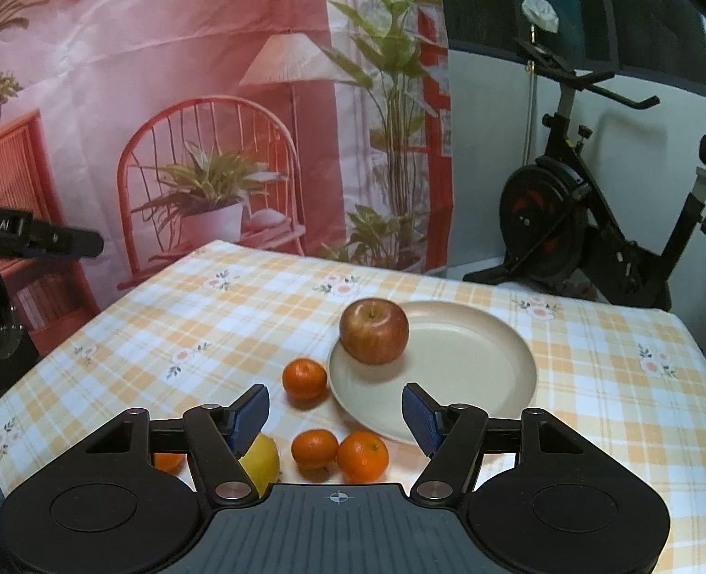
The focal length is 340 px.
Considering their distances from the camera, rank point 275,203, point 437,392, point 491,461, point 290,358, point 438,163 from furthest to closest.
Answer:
point 438,163 → point 275,203 → point 290,358 → point 437,392 → point 491,461

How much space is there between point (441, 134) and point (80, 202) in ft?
3.115

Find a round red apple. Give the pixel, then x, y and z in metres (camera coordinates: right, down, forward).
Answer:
(374, 331), at (0.019, 0.039, 0.301)

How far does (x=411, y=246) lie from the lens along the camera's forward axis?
103.0 cm

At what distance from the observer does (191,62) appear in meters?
0.527

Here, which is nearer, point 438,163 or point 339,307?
point 339,307

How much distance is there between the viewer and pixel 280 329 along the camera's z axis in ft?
1.315

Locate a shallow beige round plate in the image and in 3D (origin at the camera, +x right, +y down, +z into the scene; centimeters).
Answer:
(470,356), at (12.0, 6.9, 33.0)

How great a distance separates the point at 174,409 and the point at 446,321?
0.998 feet

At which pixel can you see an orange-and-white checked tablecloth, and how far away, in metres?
(213, 319), 0.425 metres

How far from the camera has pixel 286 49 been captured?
24.22 inches

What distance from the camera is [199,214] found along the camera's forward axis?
2.233 feet

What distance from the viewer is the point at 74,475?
4.4cm

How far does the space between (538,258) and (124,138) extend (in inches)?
56.10

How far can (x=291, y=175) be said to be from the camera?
0.761m

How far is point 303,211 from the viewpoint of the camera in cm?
82.0

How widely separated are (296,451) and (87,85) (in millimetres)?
734

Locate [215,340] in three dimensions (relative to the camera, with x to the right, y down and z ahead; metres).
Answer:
(-0.166, 0.063, 0.388)

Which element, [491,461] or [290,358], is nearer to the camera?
[491,461]

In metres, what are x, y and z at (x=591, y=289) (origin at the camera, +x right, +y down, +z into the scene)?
(0.983, -0.007, 1.164)

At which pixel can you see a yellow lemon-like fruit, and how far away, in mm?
(261, 462), 201 mm
